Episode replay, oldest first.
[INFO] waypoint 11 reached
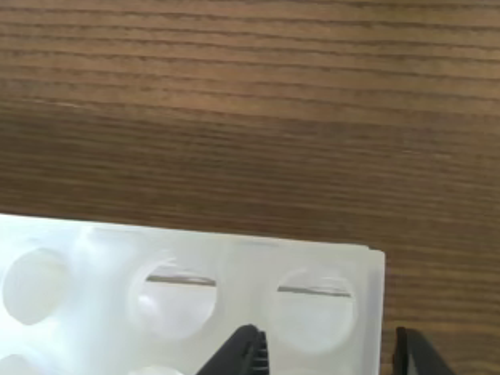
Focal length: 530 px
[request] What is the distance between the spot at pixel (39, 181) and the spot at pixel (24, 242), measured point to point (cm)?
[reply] 10.6
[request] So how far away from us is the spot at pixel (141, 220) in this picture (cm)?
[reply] 21.8
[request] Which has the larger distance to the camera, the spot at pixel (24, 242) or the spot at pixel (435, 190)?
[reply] spot at pixel (435, 190)
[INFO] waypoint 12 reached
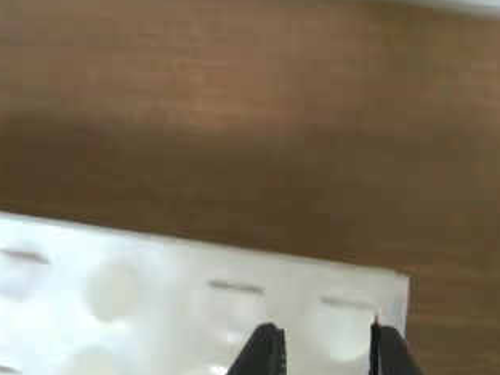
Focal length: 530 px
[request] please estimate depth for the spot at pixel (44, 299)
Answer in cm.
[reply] 14.1
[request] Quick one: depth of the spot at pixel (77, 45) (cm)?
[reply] 26.9
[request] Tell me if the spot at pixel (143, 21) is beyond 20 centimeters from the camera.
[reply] Yes
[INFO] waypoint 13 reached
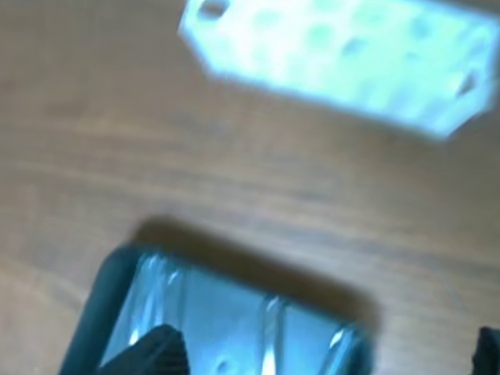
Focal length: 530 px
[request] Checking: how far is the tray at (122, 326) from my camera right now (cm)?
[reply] 37.3
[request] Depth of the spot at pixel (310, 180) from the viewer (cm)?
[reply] 38.0
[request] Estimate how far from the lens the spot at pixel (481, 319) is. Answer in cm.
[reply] 35.4
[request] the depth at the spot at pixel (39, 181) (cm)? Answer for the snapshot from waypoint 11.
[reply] 22.7
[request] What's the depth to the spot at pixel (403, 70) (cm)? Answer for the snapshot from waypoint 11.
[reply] 23.0
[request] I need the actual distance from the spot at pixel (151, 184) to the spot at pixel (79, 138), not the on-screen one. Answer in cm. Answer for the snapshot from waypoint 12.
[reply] 4.1
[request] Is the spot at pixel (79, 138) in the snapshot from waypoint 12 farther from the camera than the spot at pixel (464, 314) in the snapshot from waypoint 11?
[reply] Yes
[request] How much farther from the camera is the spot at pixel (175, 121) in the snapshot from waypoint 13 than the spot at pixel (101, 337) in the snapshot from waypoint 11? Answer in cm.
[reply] 27.6
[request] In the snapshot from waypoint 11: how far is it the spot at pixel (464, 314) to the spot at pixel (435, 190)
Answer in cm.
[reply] 5.2
